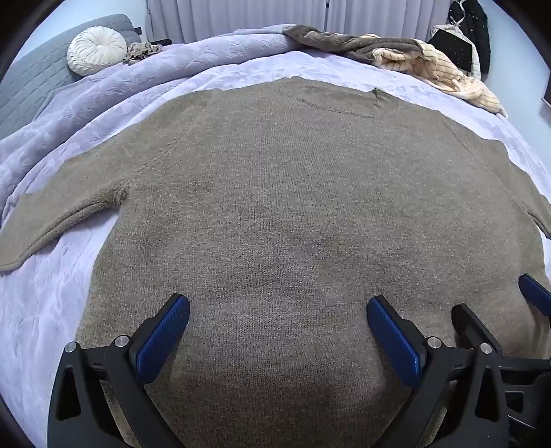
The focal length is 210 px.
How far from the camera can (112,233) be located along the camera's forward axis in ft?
0.365

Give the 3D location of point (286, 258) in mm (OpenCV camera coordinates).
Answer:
(4, 12, 106)

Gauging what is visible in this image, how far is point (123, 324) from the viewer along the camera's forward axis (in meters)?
0.082

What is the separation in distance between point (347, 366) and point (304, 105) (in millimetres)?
232

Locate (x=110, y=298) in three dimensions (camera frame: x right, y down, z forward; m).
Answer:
(-0.095, 0.036, 0.089)

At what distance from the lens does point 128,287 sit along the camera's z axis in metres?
0.095

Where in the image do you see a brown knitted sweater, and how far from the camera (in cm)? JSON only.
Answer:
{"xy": [275, 206], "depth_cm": 12.4}

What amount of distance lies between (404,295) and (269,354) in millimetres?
74

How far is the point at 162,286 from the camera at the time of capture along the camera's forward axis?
0.097 metres

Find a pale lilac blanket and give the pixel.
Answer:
(51, 310)

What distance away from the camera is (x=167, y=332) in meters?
0.073

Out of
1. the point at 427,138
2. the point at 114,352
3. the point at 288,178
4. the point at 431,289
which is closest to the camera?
the point at 114,352

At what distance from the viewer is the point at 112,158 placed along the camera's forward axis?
0.148 m

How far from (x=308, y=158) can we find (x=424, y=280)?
114 mm

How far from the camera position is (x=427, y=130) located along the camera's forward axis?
0.626 feet

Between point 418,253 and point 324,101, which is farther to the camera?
point 324,101

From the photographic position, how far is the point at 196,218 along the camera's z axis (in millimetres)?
122

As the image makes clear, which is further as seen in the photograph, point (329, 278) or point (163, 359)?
point (329, 278)

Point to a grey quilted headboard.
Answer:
(31,82)

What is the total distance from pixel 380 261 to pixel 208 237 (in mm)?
95

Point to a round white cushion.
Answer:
(96, 49)
